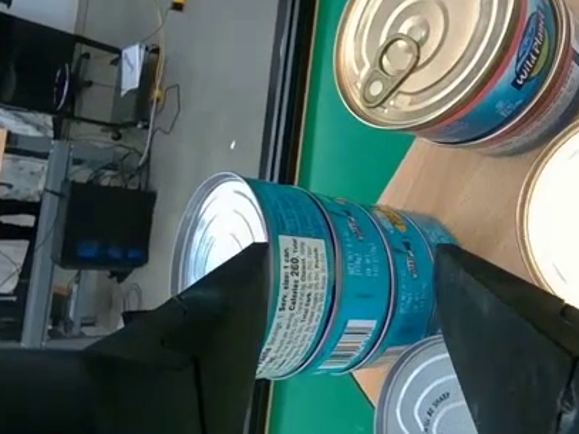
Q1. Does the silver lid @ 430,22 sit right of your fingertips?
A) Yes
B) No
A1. A

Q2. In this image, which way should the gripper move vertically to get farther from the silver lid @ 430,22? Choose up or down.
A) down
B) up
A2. A

